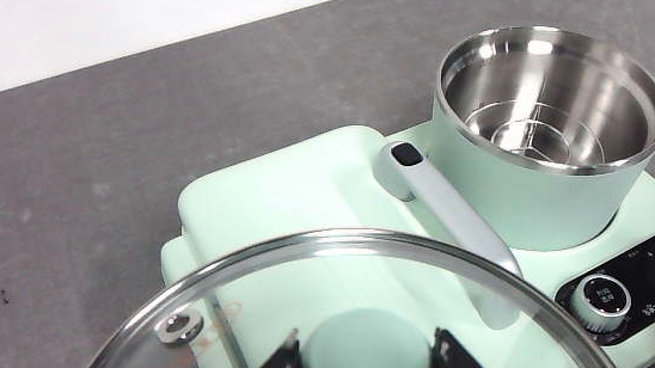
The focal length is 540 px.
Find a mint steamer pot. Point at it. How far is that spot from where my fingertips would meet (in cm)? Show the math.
Where the fingertips would meet: at (371, 353), depth ≈ 12.3 cm
Mint steamer pot: at (548, 127), depth ≈ 44.3 cm
Forward = object depth - fingertip depth = 44.3 - 12.3 = 32.0 cm
Right of the fingertips ≈ 14.6 cm
Down from the fingertips ≈ -10.8 cm
Total distance = √(forward² + right² + down²) = √(32.0² + 14.6² + (-10.8)²) = 36.8 cm
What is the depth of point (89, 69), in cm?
61.2
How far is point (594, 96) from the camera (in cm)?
42.5
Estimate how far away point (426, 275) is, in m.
0.21
